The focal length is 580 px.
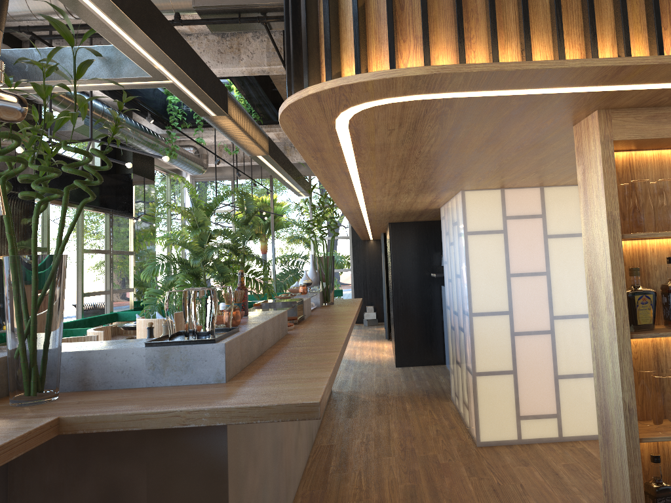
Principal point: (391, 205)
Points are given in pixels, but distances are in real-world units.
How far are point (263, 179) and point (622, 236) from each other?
13135 mm

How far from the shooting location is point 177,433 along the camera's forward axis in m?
2.22

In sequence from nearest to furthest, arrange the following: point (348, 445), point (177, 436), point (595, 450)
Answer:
point (177, 436) → point (595, 450) → point (348, 445)

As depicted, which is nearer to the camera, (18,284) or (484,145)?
(18,284)

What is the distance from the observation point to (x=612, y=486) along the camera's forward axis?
2.29m

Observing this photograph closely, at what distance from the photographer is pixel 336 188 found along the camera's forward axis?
4.24m

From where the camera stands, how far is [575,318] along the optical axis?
4.67m

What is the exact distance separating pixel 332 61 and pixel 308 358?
147cm

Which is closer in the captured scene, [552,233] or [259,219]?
[552,233]

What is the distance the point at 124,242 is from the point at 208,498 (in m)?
9.01

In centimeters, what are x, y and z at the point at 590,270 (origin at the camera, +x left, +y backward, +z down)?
(-83, -242, 27)

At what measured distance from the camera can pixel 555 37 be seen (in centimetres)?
178

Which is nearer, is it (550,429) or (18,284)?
(18,284)

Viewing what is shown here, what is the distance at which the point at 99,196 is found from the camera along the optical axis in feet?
31.9

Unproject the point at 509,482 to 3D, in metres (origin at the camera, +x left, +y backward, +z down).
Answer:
(-0.78, -3.81, 1.82)

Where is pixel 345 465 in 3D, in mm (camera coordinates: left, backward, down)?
(332, -4293, 1922)

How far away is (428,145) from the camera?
9.14ft

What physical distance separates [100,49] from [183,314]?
3.88 ft

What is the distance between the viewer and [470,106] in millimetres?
2109

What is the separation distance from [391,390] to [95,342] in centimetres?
466

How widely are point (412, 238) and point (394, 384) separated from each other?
2.15 meters

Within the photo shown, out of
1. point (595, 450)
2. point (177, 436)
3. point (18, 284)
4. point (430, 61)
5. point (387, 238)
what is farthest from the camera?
point (387, 238)

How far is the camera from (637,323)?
227 centimetres
